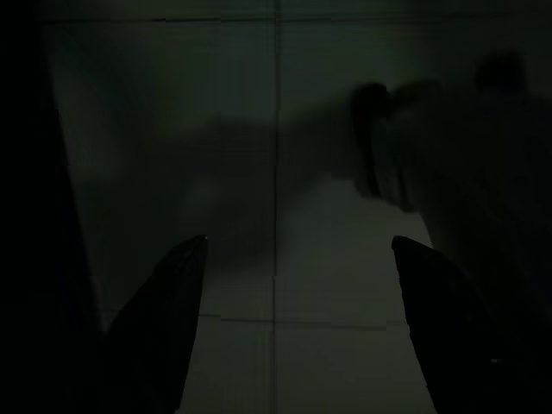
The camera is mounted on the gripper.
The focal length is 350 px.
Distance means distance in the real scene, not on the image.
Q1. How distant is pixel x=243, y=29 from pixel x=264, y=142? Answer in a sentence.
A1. Pixel x=264, y=142 and pixel x=243, y=29 sit about 6.7in from each other.

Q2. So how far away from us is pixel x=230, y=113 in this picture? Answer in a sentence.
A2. In this image, the depth of pixel x=230, y=113 is roughly 22.2in.

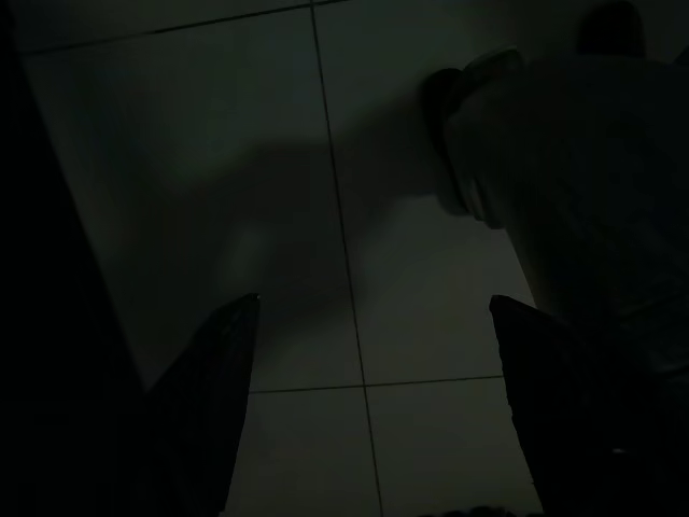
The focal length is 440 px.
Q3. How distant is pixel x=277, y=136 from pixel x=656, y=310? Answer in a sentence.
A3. Pixel x=656, y=310 and pixel x=277, y=136 sit about 20.3in from each other.

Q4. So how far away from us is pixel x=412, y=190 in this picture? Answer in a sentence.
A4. In this image, the depth of pixel x=412, y=190 is roughly 22.6in.

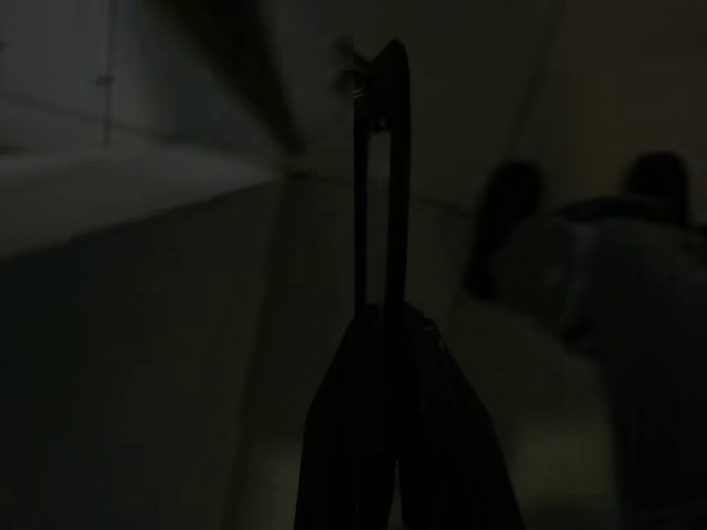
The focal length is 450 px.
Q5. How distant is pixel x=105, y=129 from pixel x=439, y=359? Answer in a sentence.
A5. Pixel x=439, y=359 and pixel x=105, y=129 sit about 26.9in from each other.

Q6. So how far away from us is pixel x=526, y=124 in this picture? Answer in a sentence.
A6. In this image, the depth of pixel x=526, y=124 is roughly 23.1in.

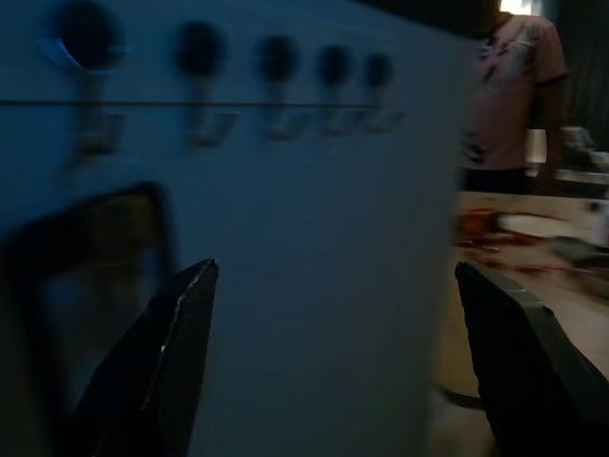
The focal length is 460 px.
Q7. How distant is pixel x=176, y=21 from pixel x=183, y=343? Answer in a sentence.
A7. Pixel x=183, y=343 and pixel x=176, y=21 sit about 4.8in from each other.

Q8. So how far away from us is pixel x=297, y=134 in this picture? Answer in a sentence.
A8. In this image, the depth of pixel x=297, y=134 is roughly 9.2in.

